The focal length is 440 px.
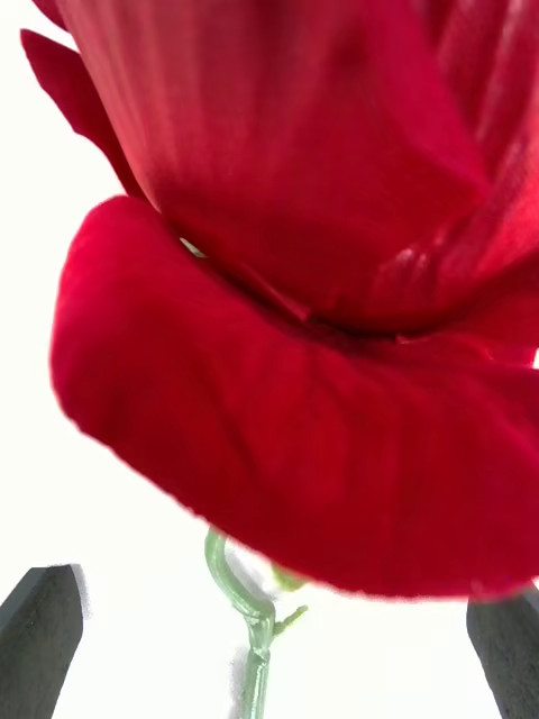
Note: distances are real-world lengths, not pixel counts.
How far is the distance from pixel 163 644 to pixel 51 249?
0.10 meters

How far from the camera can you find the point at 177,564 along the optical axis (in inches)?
3.96

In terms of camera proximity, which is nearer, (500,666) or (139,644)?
(500,666)

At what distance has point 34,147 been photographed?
0.255 feet

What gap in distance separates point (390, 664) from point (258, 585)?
4.0cm

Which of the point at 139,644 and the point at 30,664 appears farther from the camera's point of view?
the point at 139,644

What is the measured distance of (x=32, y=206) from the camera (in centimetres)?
8.0

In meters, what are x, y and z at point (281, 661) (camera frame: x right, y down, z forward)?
(0.004, 0.074, 0.108)

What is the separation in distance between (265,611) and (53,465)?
59 millimetres

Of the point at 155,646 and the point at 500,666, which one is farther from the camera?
the point at 155,646

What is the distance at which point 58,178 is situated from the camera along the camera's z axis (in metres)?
0.08

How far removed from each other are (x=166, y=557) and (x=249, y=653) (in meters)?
0.03

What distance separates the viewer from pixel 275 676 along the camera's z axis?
0.11m

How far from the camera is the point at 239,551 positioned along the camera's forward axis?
99mm

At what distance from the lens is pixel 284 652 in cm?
10.7

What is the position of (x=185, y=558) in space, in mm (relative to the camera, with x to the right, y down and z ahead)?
(-18, 45, 100)

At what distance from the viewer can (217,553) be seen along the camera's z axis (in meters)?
0.10

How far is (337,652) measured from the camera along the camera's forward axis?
107mm

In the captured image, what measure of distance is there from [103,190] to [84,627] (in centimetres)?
10.0

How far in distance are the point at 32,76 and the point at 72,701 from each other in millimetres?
141

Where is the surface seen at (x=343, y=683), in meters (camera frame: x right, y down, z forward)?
(0.020, 0.081, 0.110)
